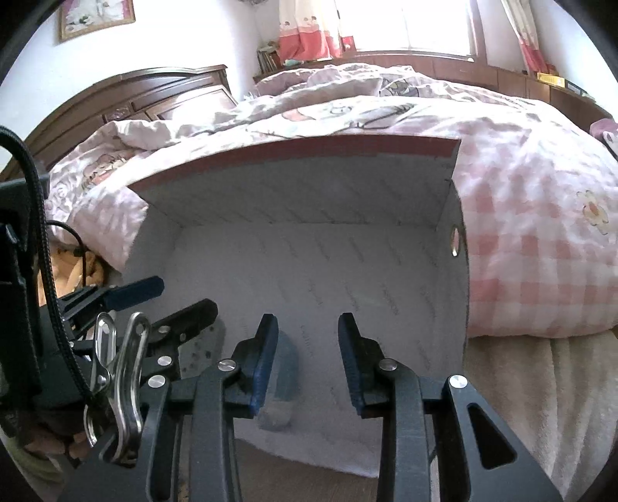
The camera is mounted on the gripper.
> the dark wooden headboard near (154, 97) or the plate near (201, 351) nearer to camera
the plate
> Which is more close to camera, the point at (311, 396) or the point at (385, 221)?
the point at (311, 396)
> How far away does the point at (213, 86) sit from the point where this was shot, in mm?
approx. 1310 mm
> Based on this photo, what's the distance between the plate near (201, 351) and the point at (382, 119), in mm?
approx. 314 mm
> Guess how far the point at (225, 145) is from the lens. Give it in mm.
approx. 324 mm
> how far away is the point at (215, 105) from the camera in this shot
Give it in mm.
approx. 1340 mm
